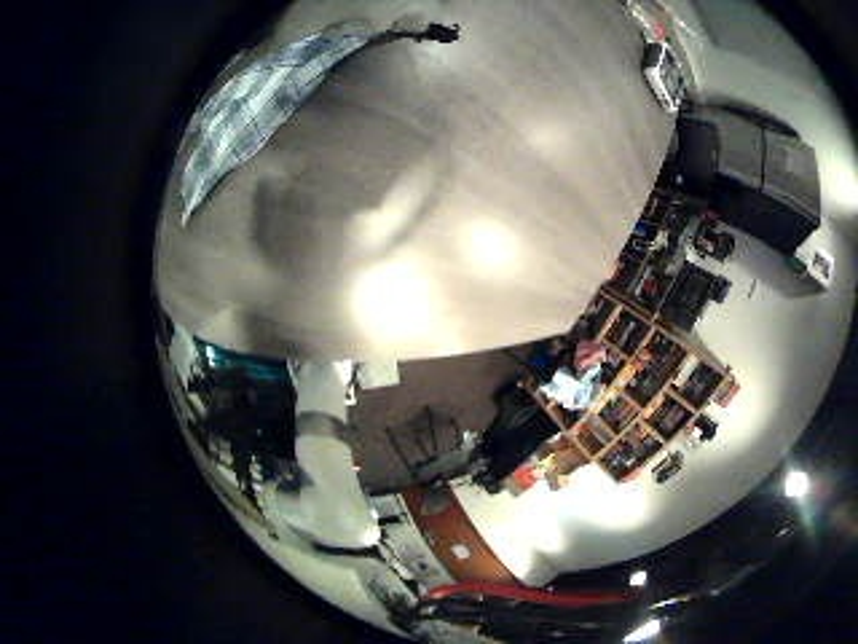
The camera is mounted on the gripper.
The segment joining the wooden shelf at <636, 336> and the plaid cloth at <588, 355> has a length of 33.7 inches.
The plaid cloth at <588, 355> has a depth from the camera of 52.4 inches.
